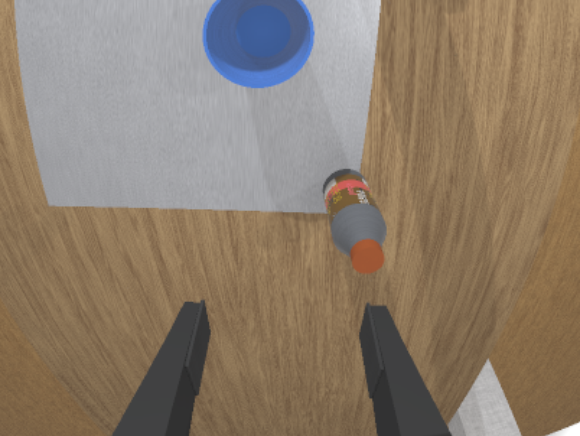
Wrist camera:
| the bottle at pixel x=355, y=220 z-depth | 0.334 m |
| farther item, point x=192, y=280 vs the cup at pixel x=258, y=33 | point x=192, y=280 |
| point x=533, y=119 depth estimate | 0.384 m |
| point x=273, y=407/point x=548, y=48 farther from lens | point x=273, y=407 |
| deeper object, point x=329, y=100 vs point x=238, y=339 | point x=238, y=339 |
| est. distance the cup at pixel x=258, y=33 to point x=533, y=119 | 0.356 m |
